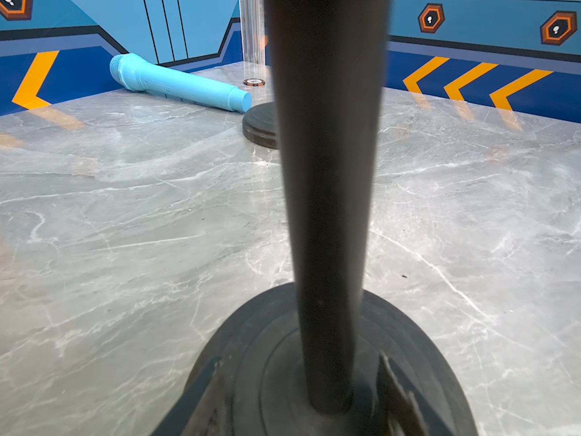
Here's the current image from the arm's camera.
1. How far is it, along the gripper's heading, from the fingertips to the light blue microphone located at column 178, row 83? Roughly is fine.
36 centimetres from the fingertips.
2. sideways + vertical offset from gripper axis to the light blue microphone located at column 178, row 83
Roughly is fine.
Move 18 centimetres to the left and 7 centimetres up.
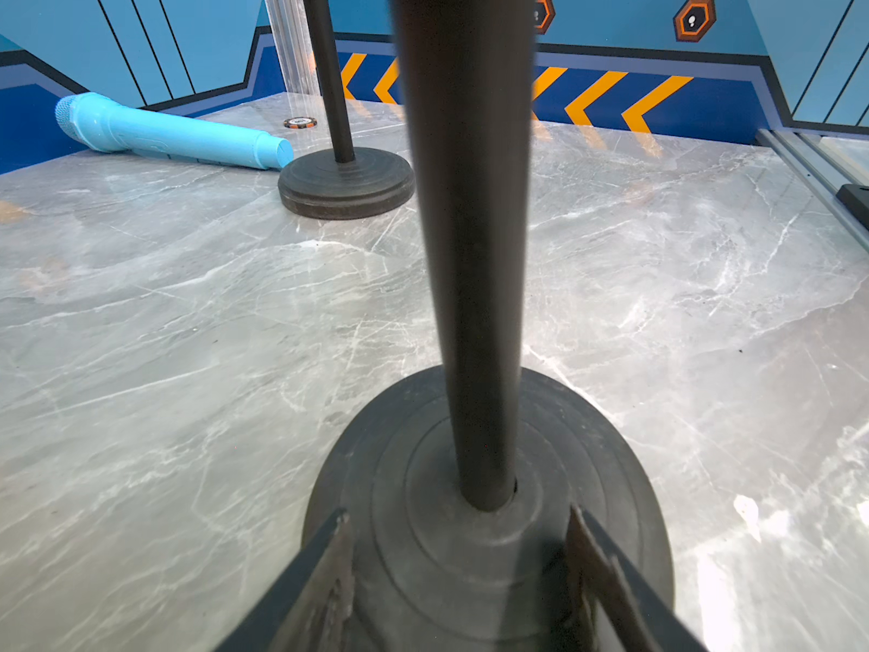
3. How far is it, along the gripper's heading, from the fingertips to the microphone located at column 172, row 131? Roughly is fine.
32 centimetres from the fingertips.
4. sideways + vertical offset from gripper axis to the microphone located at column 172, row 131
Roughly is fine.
Move 27 centimetres to the left and 8 centimetres up.
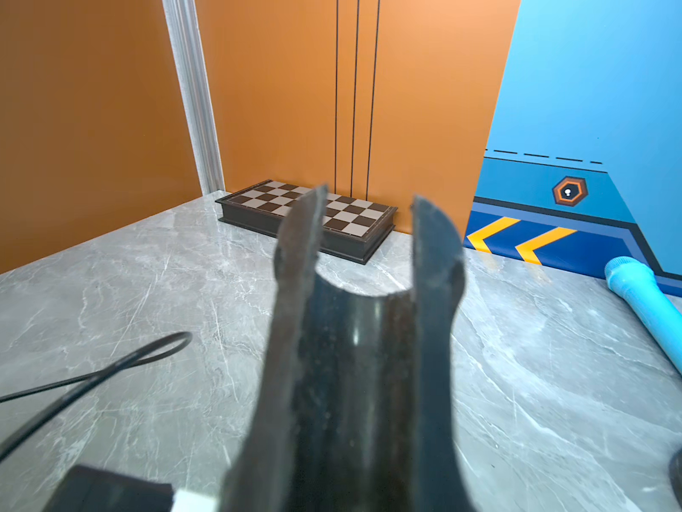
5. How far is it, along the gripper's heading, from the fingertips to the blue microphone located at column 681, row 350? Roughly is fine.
16 centimetres from the fingertips.
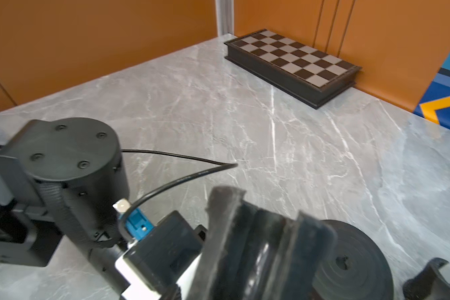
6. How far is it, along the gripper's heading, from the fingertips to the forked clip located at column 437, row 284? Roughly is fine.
8 centimetres from the fingertips.
